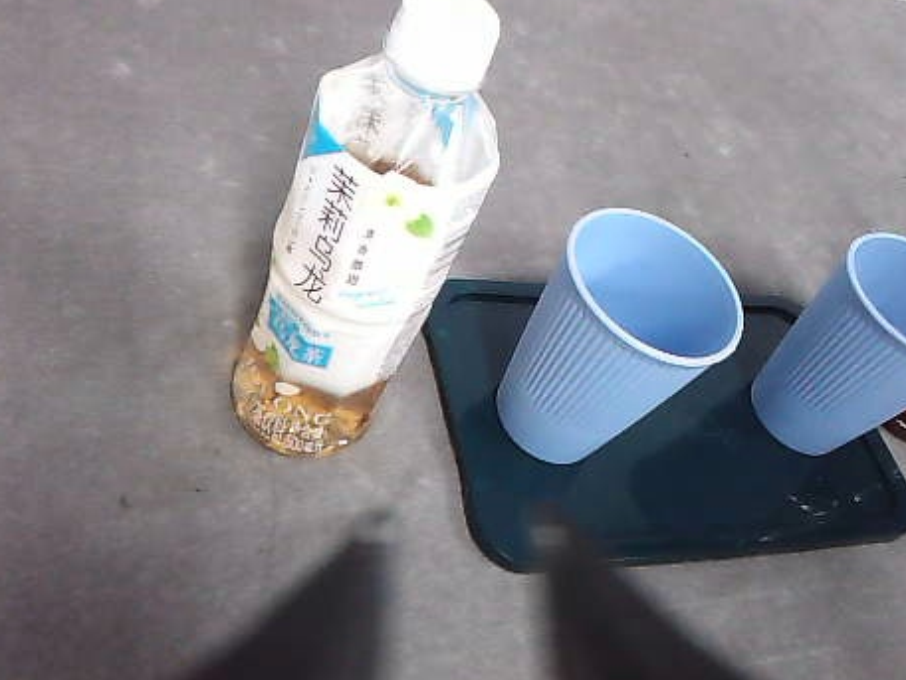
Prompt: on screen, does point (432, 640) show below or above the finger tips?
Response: In the image, point (432, 640) is below the finger tips.

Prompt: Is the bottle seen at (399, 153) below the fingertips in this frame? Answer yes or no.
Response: No.

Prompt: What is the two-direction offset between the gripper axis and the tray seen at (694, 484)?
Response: The sideways and vertical offset from the gripper's axis to the tray seen at (694, 484) is 11.5 cm right and 16.8 cm down.

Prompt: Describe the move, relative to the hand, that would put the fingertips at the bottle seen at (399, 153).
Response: About 2.1 cm left, 2.3 cm up and 16.6 cm forward.

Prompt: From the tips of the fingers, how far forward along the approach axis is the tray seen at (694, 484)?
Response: The tray: 29.3 cm.

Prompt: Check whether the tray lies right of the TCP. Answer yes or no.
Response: yes

